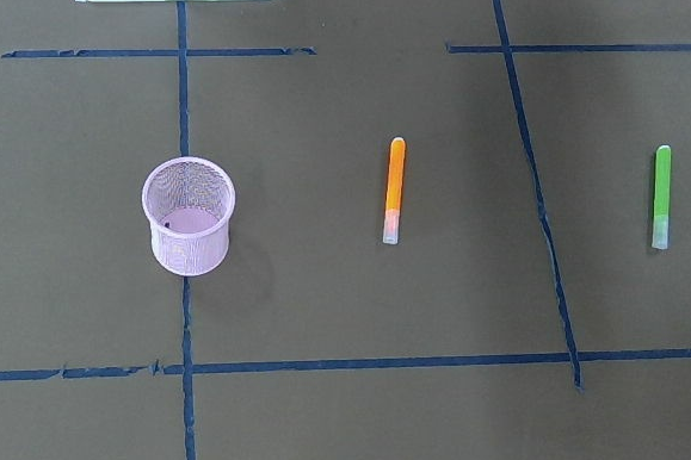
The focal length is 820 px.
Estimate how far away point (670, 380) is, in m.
0.852
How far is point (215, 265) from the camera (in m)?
0.877
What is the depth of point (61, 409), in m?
0.813
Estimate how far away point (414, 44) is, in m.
1.016
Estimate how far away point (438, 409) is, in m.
0.830
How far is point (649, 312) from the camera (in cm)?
88.2
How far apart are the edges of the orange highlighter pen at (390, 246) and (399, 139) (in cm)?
13.2
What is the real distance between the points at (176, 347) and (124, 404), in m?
0.077
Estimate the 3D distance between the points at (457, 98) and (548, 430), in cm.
40.4
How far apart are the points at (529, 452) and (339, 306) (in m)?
0.237
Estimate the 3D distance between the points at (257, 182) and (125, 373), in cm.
26.0
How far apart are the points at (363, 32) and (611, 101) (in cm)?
31.2
